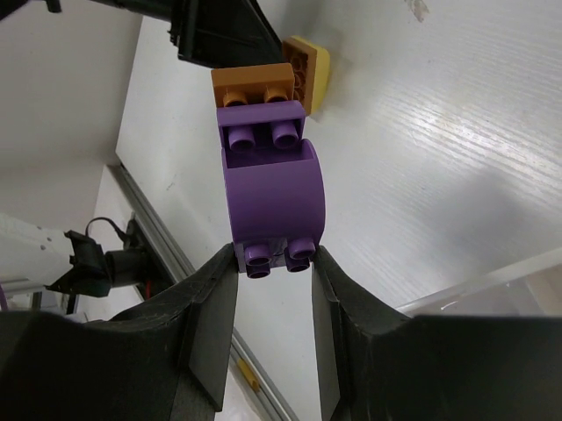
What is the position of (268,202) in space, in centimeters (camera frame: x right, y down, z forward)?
(-0.7, -0.2, 11.1)

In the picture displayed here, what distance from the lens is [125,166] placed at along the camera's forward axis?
697mm

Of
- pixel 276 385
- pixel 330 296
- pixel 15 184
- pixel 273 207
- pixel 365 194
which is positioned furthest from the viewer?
pixel 15 184

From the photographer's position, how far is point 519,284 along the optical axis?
0.691ft

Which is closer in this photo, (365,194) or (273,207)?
(273,207)

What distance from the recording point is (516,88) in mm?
215

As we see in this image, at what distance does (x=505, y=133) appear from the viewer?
220 millimetres

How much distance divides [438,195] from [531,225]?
0.199 feet

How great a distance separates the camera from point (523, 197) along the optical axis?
0.698 feet

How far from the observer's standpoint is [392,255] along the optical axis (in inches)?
10.88

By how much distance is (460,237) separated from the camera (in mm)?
239

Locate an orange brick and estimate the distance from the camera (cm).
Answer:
[253,85], 12.9 cm

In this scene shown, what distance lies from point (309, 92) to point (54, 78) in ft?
1.843

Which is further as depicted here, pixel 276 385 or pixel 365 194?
pixel 276 385

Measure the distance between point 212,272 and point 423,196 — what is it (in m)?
0.199

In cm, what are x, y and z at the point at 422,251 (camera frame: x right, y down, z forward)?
(10.1, 3.3, 25.9)

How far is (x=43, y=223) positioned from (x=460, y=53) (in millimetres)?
845

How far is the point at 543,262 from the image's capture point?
15.5 cm
